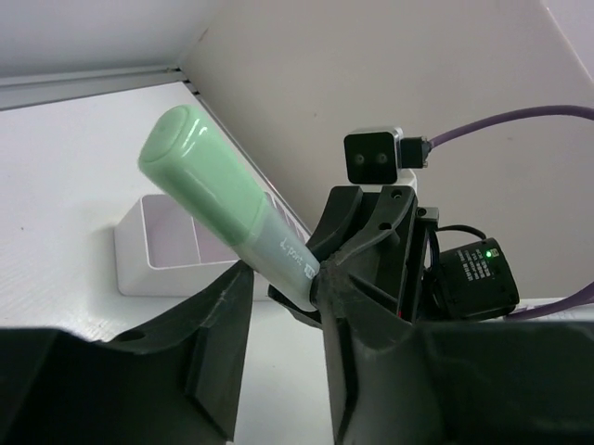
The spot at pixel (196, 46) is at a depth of 75.1 centimetres.
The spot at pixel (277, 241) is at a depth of 13.2 centimetres.
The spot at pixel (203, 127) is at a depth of 9.7 centimetres.
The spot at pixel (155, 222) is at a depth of 44.6 centimetres.
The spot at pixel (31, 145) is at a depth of 40.5 centimetres.
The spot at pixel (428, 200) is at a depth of 74.0 centimetres.
